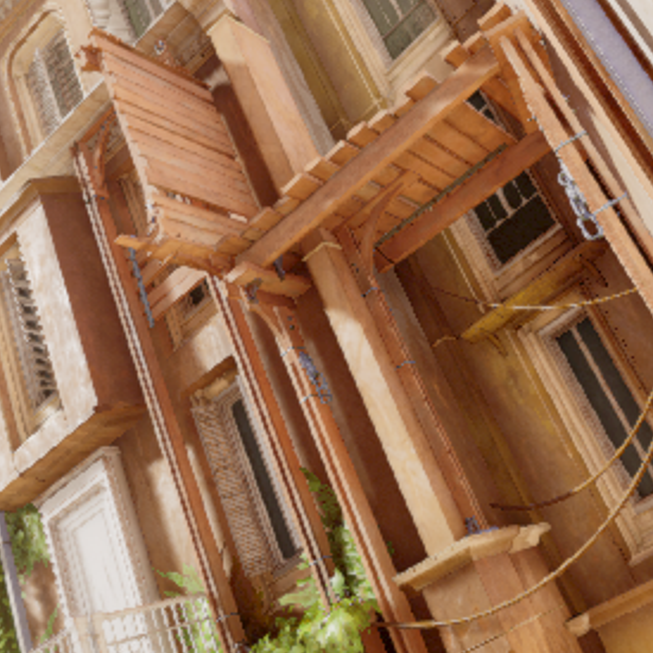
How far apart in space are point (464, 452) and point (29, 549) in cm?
710

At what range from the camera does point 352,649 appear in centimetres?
780

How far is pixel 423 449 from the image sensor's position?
8.15m

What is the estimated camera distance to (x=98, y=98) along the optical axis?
12.1 m

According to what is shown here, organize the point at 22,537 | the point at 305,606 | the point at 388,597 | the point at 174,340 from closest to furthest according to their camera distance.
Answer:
the point at 388,597 < the point at 305,606 < the point at 174,340 < the point at 22,537

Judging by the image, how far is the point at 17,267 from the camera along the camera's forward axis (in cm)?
1307

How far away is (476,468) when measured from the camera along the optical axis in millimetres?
9123

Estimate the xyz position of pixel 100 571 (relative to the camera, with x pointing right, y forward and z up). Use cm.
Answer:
(-300, 1129, -339)

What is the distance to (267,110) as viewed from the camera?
398 inches

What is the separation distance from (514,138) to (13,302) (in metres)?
8.57

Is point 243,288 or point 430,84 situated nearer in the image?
point 430,84

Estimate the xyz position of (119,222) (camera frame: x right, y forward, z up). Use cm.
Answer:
(-298, 1223, 157)

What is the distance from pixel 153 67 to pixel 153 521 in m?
6.03

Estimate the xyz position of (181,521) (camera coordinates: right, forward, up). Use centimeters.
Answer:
(-182, 1057, -257)

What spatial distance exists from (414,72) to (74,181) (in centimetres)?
556

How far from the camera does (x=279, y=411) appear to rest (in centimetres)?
955

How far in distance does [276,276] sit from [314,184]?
1254 millimetres

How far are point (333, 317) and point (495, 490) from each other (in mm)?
2912

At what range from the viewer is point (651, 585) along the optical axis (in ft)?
25.2

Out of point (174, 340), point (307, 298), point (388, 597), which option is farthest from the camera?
point (174, 340)

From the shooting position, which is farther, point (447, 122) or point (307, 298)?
point (307, 298)

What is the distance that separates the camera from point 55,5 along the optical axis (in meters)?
13.9

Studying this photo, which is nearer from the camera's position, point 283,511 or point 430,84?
point 430,84
